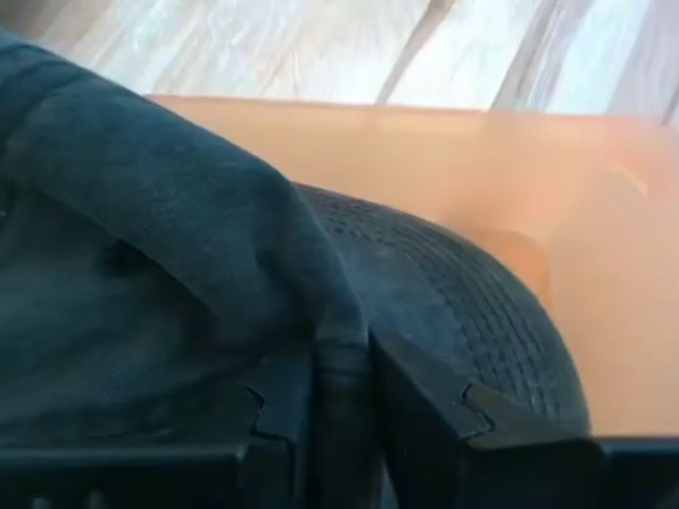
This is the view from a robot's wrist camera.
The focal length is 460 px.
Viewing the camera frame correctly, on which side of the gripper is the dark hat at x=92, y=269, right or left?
Left

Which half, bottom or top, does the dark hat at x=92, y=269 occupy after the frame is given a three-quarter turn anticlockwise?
Top

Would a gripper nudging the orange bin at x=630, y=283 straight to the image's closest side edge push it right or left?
Right

